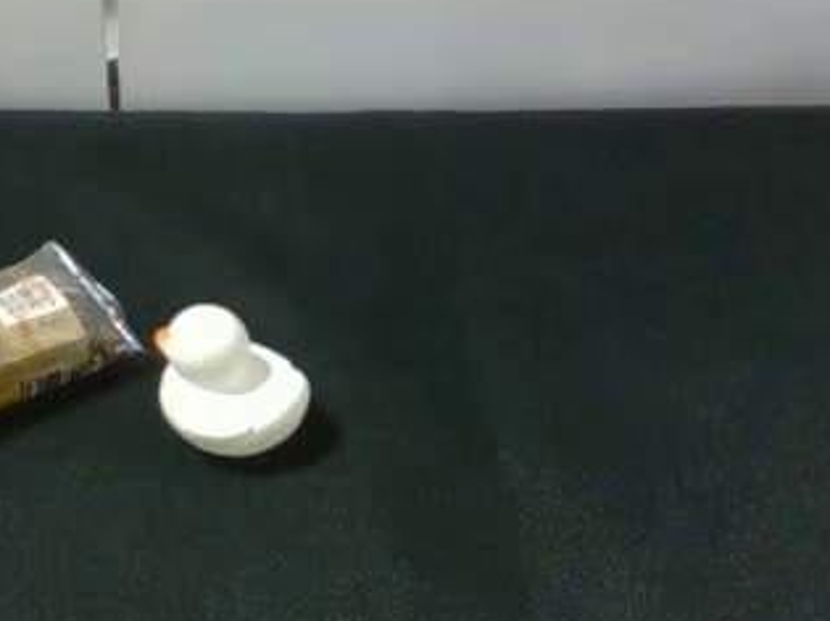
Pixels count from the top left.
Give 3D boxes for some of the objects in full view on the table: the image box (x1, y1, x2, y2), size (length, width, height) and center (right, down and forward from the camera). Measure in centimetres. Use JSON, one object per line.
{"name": "white rubber duck", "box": [155, 305, 311, 458], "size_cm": [4.8, 2.9, 4.5], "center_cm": [-5.9, 2.8, 51.5]}

